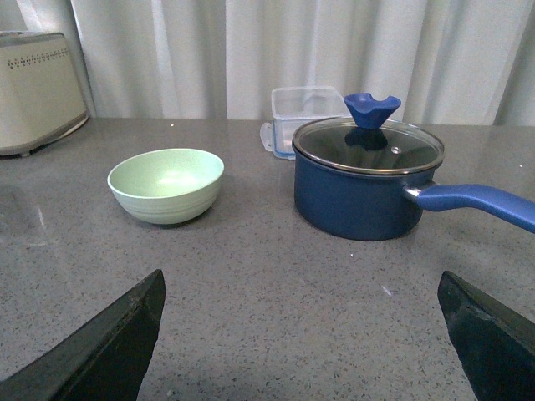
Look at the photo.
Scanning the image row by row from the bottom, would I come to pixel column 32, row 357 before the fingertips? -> yes
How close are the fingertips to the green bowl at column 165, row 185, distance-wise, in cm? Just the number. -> 37.7
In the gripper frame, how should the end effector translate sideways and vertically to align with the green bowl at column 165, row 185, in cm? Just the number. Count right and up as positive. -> [-14.6, -13.2]
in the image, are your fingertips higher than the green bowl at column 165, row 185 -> no
